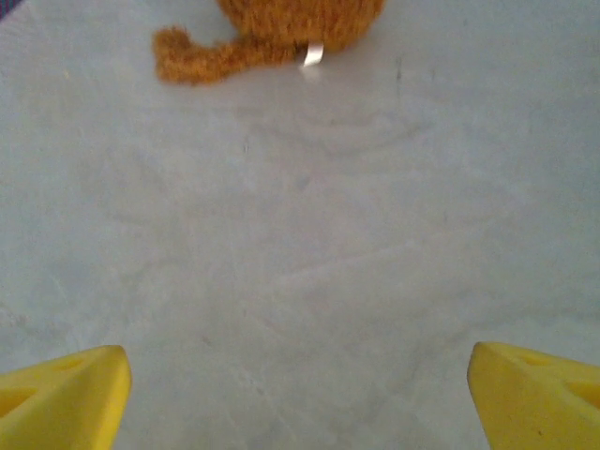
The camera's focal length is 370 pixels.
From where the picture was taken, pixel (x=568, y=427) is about 6.1cm away.
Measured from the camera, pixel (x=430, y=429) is 11.9cm away.
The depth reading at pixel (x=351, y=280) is 15.2cm.
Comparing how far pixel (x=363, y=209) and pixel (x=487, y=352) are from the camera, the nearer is pixel (x=487, y=352).
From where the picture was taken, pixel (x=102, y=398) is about 8.2cm away.
